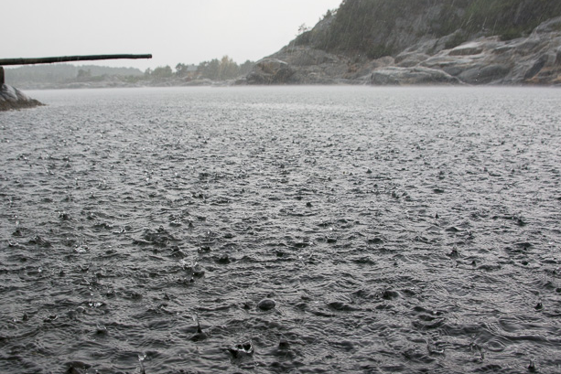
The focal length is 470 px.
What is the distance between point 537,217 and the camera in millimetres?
9027

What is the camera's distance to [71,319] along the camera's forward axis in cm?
497

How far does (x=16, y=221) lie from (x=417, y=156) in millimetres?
11745

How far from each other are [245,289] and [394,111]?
30.0 meters

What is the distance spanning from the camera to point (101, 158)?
15.1 m

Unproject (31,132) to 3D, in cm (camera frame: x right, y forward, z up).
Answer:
(-1205, 2189, 266)

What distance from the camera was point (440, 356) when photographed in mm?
4537

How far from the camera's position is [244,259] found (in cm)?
687

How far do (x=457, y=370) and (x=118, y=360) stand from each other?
3112mm

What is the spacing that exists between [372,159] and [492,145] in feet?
18.4

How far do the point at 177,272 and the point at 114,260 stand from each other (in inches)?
41.2

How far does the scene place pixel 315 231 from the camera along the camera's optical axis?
26.6 feet

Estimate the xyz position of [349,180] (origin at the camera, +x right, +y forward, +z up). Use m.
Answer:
(1.72, 12.02, 0.16)

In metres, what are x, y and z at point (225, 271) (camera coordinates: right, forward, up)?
(-0.77, 6.43, -1.17)

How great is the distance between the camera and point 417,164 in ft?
46.4

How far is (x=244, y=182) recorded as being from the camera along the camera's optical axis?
11.8 meters

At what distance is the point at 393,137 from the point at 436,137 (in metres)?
1.76

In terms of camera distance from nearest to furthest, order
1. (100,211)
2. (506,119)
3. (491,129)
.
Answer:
(100,211)
(491,129)
(506,119)

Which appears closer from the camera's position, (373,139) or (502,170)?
(502,170)

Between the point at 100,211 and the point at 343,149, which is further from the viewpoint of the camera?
the point at 343,149

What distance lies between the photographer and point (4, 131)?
72.3ft

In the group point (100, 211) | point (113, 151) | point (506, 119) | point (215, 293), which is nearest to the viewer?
point (215, 293)

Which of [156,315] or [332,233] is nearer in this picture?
[156,315]
